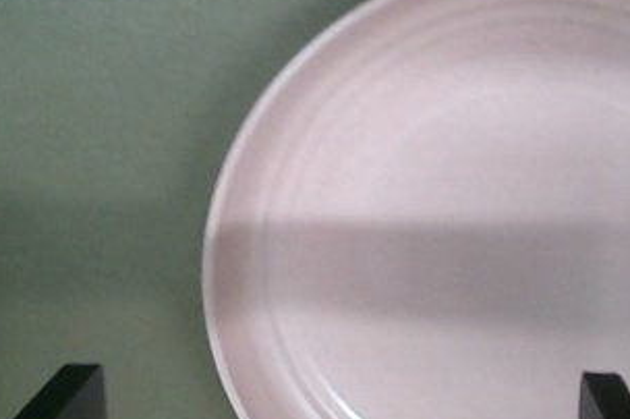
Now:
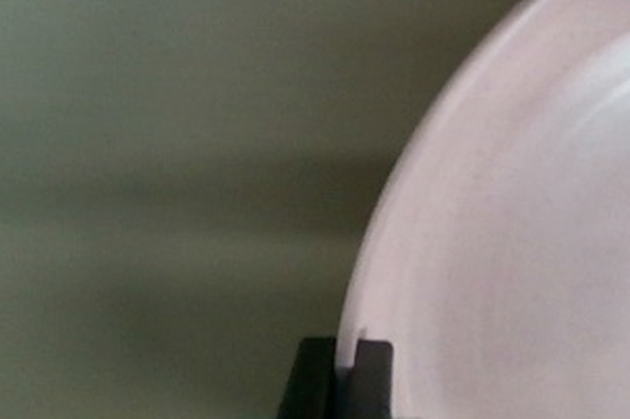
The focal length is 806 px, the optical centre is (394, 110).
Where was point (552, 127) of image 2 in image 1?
out of view
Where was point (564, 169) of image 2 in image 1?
out of view
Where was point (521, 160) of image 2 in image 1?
out of view
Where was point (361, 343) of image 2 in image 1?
on the gripper
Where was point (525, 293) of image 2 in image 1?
out of view
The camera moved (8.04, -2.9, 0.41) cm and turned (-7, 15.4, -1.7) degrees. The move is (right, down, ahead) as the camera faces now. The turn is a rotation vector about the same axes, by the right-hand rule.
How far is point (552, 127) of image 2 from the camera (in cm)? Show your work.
In image 1: out of view, so can't triangulate
Depth by eye ≈ 17.7 cm
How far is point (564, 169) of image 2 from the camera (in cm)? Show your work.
In image 1: out of view, so can't triangulate
Depth by eye ≈ 18.2 cm
